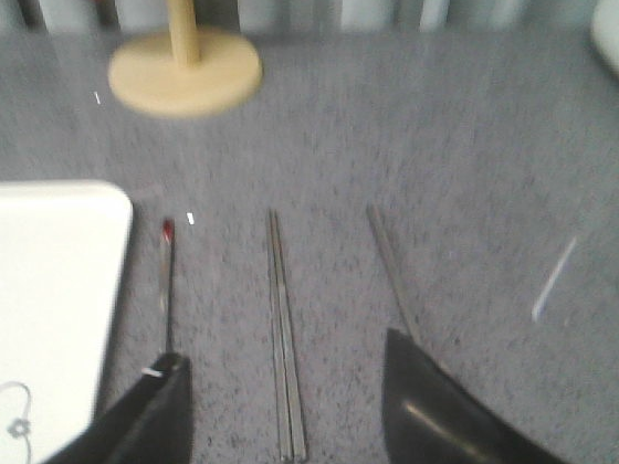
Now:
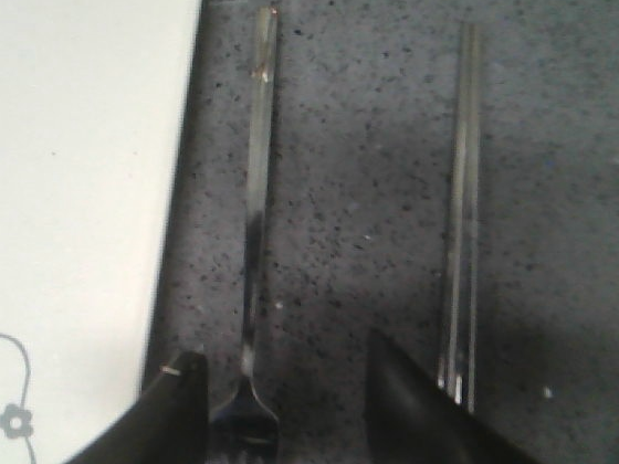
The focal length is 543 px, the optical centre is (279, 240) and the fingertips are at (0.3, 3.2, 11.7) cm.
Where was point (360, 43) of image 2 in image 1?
[216, 227]
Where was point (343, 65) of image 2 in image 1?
[208, 236]
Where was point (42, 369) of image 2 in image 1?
[37, 397]
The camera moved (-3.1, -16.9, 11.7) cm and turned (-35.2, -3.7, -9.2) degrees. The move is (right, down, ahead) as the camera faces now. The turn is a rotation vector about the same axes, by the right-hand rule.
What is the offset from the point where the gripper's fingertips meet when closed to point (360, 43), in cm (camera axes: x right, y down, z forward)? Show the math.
Same point in image 1: (216, 227)
Lens distortion: small
Without the rotation = (216, 227) rotated by (35.2, 3.7, 9.2) degrees = (277, -171)
Disparity in y = -171 − 43 = -214 px
Pixels from centre = -171 − 240 = -411 px
Depth = (focal length × move down − pixels from centre × move ahead) ÷ disparity = (543 × (-16.9) − (-411) × 11.7) ÷ (-214) = (-9176.7 − (-4808.7)) ÷ (-214) = -4368 ÷ (-214) = 20.4 cm
Right of the camera = (x − centre x) × depth ÷ focal length = (360 − 279) × 20.4 ÷ 543 = 3.0 cm
Down from the camera = (y − centre y) × depth ÷ focal length = (43 − 240) × 20.4 ÷ 543 = -7.4 cm
From the fingertips = (right, down, depth) − fingertips = (3.0, -7.4, 20.4) − (0.3, 3.2, 11.7) = (2.7, -10.6, 8.7) cm
Is that point where the fingertips would close? no
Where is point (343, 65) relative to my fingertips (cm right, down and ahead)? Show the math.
Same point in image 1: (208, 236)
Lens distortion: small
Without the rotation = (208, 236) rotated by (35.2, 3.7, 9.2) degrees = (266, -158)
Disparity in y = -158 − 65 = -223 px
Pixels from centre = -158 − 240 = -398 px
Depth = (focal length × move down − pixels from centre × move ahead) ÷ disparity = (543 × (-16.9) − (-398) × 11.7) ÷ (-223) = (-9176.7 − (-4656.6)) ÷ (-223) = -4520.1 ÷ (-223) = 20.3 cm
Right of the camera = (x − centre x) × depth ÷ focal length = (343 − 279) × 20.3 ÷ 543 = 2.4 cm
Down from the camera = (y − centre y) × depth ÷ focal length = (65 − 240) × 20.3 ÷ 543 = -6.5 cm
From the fingertips = (right, down, depth) − fingertips = (2.4, -6.5, 20.3) − (0.3, 3.2, 11.7) = (2.1, -9.7, 8.6) cm
Is that point where the fingertips would close? no
